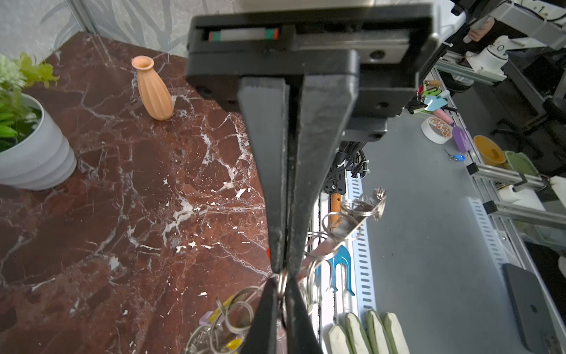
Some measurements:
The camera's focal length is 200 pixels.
Question: The vase @ x=154, y=92 — how wide is it in reality? Roughly is fine.
Answer: From the image, the width of the vase @ x=154, y=92 is estimated at 5 cm.

Question: Find which of the tape roll @ x=437, y=130 and the vase @ x=154, y=92 lies farther from the camera.
Answer: When the tape roll @ x=437, y=130 and the vase @ x=154, y=92 are compared by camera distance, the farther is the tape roll.

